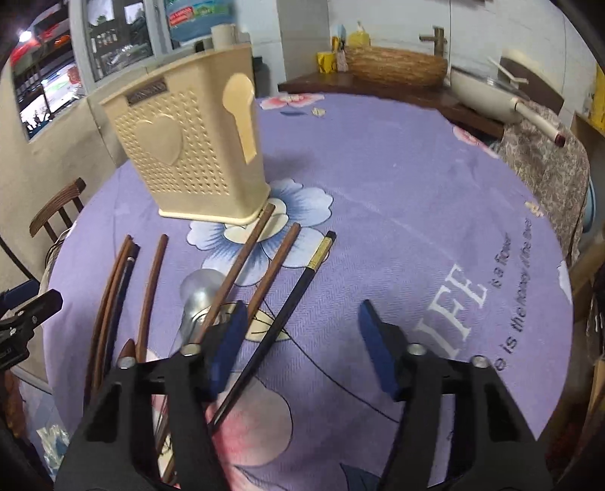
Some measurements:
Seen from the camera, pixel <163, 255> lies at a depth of 0.199 m.
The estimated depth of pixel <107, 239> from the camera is 0.226 m.
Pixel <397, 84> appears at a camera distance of 0.564 m.
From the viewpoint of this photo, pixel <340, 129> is 0.339 m away.
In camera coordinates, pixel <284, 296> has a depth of 0.163 m.
